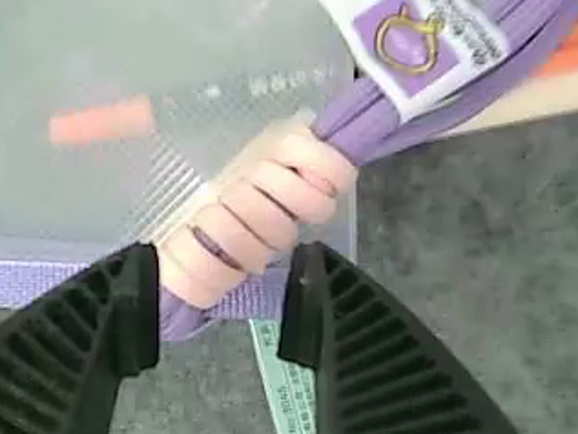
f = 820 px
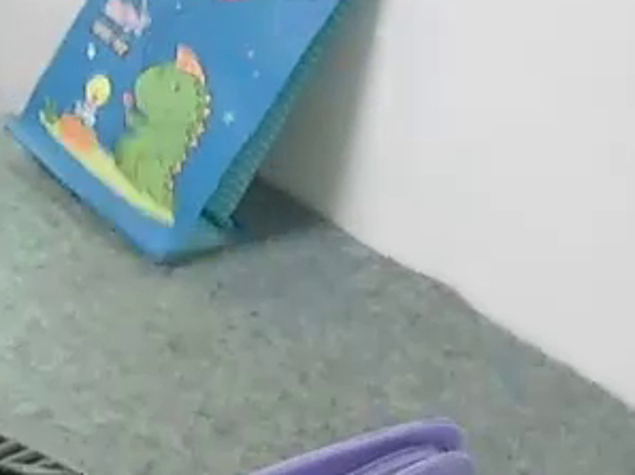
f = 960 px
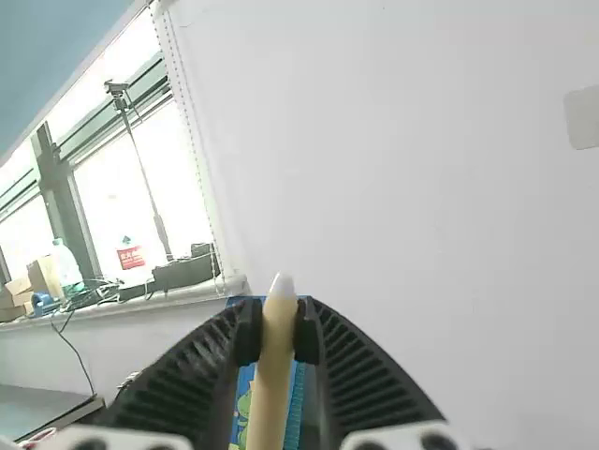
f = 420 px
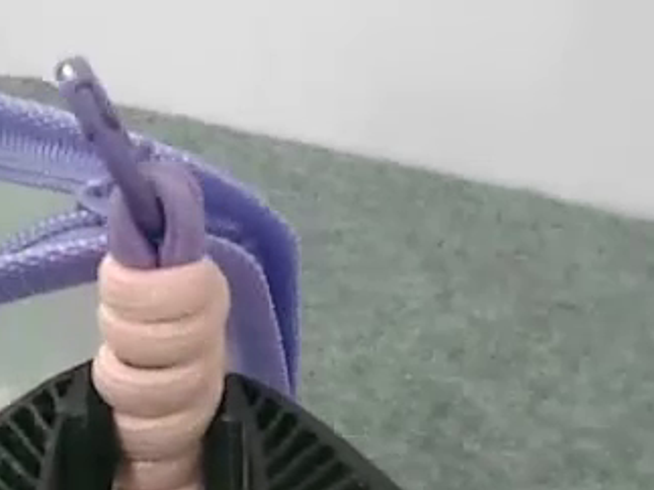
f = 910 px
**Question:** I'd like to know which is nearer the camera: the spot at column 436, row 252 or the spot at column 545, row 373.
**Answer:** The nearer one is the spot at column 545, row 373.

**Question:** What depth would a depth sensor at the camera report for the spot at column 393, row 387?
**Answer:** That's 40.1 centimetres.

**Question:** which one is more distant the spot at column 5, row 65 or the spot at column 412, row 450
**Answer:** Looks like the spot at column 5, row 65.

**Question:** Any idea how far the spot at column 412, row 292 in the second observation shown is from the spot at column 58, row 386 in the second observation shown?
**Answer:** Somewhere around 25.9 centimetres.

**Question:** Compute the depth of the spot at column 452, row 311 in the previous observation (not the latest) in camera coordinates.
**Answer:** 53.6 centimetres or so.

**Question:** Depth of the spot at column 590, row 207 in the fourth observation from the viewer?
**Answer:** Roughly 53.3 centimetres.

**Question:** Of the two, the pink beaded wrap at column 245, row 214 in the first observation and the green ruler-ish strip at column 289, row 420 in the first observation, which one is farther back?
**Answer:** The green ruler-ish strip, by depth.

